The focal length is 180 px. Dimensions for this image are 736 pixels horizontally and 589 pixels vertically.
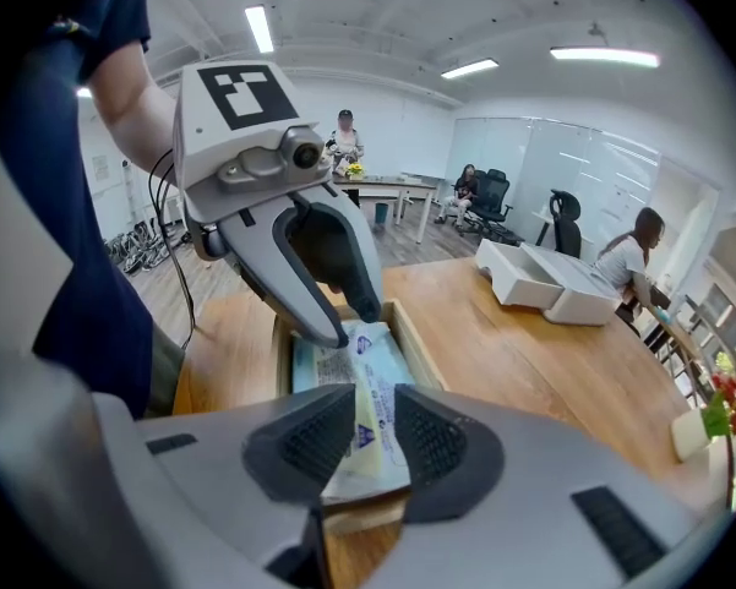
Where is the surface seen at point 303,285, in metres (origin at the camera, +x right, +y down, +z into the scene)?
(-0.041, -0.005, 0.114)

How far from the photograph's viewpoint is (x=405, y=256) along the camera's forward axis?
6.856ft

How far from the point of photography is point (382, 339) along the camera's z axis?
170 millimetres

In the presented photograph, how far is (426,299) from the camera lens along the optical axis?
0.318m

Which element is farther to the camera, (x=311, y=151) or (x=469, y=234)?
(x=469, y=234)

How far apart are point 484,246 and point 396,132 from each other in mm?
4640

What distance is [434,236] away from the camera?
8.678 feet

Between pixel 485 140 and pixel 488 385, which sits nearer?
pixel 488 385

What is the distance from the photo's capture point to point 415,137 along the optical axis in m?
3.454

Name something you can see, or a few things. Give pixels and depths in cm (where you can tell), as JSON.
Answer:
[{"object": "container", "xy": [421, 353], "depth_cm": 13.7}, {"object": "packet", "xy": [369, 363]}]

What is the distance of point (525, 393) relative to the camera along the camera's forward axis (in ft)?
0.582

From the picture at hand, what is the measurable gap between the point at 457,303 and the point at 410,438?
290 millimetres

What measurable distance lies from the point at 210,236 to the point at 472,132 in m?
5.243

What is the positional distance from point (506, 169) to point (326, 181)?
428.4 cm

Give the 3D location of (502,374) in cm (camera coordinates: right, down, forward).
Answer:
(18.0, 10.8, 20.3)

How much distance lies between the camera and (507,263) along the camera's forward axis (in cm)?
29.3

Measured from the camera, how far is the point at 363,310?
128 millimetres

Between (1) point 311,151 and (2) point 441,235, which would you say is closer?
(1) point 311,151
